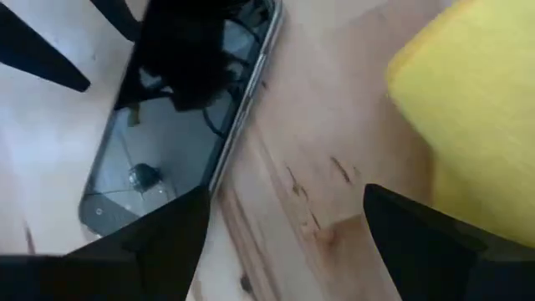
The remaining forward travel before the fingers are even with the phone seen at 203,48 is 46 mm.
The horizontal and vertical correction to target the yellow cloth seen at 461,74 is 41 mm to the right and 50 mm up.
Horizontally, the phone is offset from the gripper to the left.
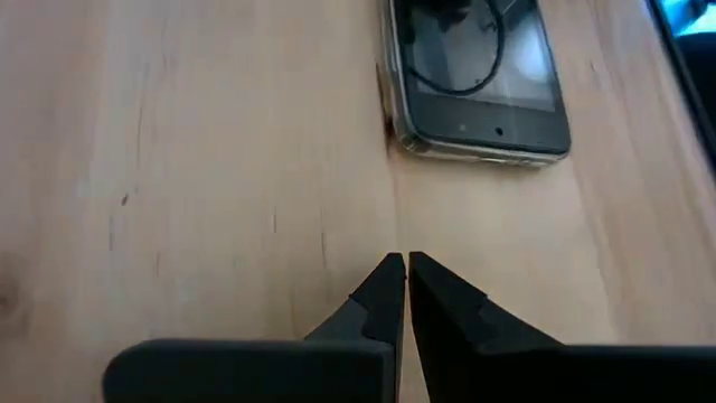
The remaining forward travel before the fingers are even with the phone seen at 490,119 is 49 mm.
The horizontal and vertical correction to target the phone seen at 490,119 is 40 mm to the right and 39 mm up.
